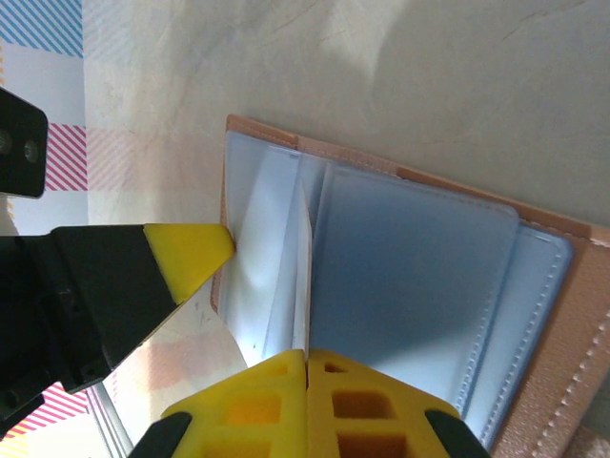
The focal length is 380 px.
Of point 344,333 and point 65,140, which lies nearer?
point 344,333

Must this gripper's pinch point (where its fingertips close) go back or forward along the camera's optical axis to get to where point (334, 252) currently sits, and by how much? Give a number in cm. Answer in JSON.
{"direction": "forward", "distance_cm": 2.9}

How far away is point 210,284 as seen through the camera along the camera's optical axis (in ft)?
0.696

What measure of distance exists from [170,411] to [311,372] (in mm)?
28

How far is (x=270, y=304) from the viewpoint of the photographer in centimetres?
15.2

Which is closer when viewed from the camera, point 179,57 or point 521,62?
point 521,62

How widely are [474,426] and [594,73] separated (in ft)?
0.272

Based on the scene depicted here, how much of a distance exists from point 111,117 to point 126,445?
33.5 cm

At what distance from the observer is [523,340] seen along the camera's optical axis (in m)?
0.083

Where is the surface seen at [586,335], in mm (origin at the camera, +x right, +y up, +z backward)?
(59, -22, -77)

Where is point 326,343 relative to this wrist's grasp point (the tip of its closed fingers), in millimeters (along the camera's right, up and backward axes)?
(7, -3, -34)

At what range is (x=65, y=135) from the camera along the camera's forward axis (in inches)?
19.51

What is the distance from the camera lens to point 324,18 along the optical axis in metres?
0.131

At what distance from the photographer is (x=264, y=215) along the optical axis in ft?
0.494

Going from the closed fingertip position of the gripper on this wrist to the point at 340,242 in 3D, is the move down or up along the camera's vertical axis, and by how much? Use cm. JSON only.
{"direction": "up", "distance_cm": 3.1}

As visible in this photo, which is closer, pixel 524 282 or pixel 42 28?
pixel 524 282

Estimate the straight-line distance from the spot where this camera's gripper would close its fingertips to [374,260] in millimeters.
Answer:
38

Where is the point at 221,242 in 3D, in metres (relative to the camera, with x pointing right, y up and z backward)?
(-0.036, -0.006, -0.169)

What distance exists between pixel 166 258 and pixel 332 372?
9.4cm

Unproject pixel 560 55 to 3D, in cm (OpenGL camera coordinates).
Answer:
(5.5, 3.7, -7.8)

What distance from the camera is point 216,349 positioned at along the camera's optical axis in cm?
21.3

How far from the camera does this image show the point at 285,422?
60mm

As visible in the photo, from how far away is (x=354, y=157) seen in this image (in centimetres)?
11.9

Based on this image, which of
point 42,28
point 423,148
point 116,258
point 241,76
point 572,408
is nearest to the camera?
point 572,408

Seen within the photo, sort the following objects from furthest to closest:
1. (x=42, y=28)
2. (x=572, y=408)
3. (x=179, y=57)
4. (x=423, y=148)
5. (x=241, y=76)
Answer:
(x=42, y=28) → (x=179, y=57) → (x=241, y=76) → (x=423, y=148) → (x=572, y=408)

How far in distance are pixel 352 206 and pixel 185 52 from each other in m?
0.166

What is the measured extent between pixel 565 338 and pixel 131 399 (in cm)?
39.1
